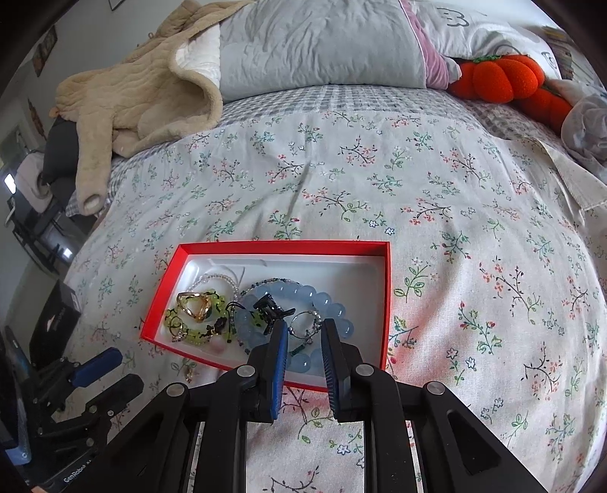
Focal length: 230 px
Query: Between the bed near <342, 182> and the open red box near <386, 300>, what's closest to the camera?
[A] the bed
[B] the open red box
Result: [B] the open red box
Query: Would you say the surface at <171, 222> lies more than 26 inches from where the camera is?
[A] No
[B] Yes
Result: [A] No
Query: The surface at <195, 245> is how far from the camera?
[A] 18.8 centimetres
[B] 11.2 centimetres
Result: [A] 18.8 centimetres
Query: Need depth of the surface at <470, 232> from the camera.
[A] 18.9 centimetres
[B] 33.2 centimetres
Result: [A] 18.9 centimetres
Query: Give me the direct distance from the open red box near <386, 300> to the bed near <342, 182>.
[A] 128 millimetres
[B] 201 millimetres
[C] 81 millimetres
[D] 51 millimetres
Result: [B] 201 millimetres
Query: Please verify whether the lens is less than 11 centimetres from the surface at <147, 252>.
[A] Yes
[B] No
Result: [B] No
